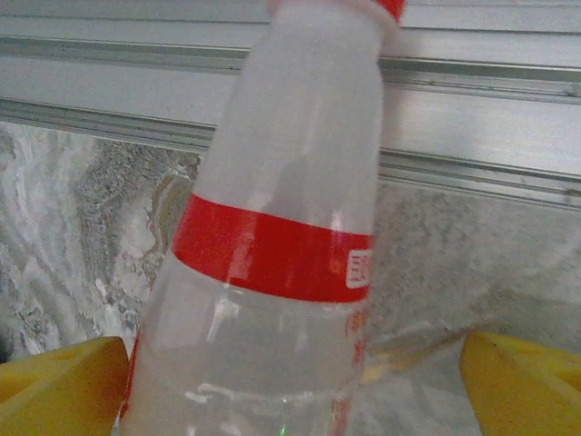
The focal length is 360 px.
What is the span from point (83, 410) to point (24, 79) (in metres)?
0.148

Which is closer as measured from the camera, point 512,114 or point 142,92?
point 512,114

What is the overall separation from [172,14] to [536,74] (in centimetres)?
12.9

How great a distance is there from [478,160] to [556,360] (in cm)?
5.1

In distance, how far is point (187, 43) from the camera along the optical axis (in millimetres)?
130

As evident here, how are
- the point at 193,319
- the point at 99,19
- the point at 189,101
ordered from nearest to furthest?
the point at 193,319, the point at 189,101, the point at 99,19

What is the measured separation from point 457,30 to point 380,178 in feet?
0.166

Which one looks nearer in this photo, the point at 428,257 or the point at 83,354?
the point at 83,354

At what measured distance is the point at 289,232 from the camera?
0.265ft

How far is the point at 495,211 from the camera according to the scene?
9.5 centimetres

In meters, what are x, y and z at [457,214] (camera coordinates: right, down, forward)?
(0.046, -0.001, 0.098)

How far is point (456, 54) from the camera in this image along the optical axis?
0.344 ft

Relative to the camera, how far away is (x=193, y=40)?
0.426ft

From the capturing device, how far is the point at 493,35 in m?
0.103

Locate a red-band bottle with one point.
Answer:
(271, 227)

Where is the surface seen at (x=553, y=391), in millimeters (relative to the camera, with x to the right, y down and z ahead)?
(46, 31, 62)

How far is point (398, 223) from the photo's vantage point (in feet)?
0.340

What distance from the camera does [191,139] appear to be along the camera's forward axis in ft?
0.407
